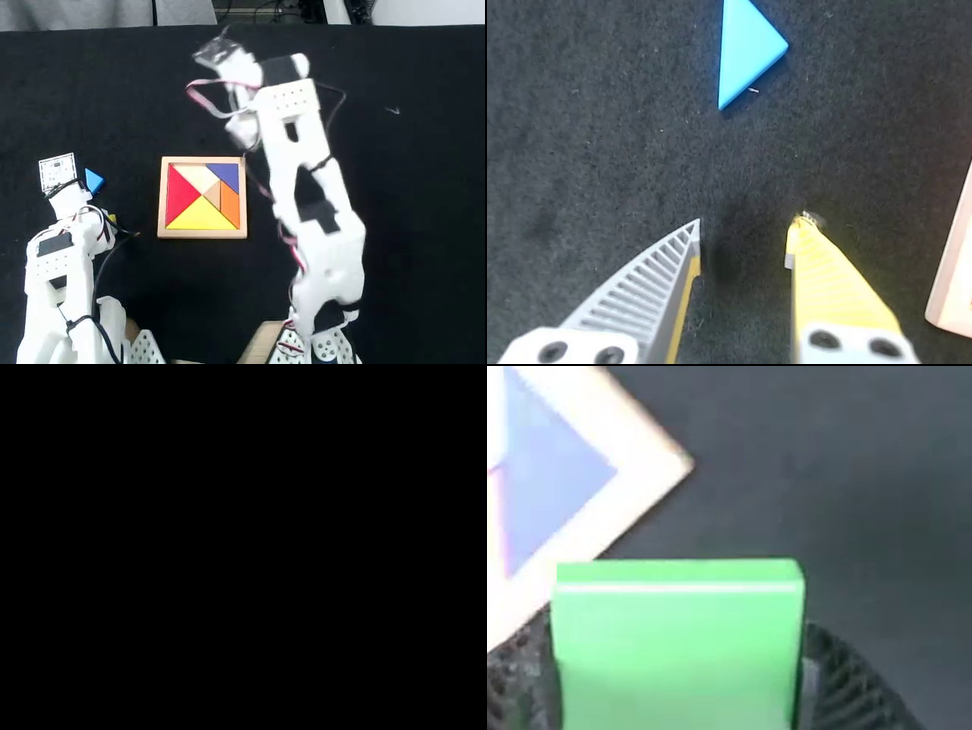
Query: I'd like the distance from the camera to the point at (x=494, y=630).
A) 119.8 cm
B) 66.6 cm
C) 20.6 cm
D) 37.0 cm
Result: C)
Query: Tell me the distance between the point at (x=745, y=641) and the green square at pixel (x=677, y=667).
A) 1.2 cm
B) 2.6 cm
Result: A)
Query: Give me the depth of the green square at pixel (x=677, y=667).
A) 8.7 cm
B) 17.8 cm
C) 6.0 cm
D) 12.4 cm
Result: D)
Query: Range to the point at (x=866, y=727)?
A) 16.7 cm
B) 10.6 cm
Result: B)
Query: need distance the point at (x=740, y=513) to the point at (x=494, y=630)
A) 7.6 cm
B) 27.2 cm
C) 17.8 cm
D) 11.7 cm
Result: A)
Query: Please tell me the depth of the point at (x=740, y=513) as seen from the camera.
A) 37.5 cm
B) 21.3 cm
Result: B)
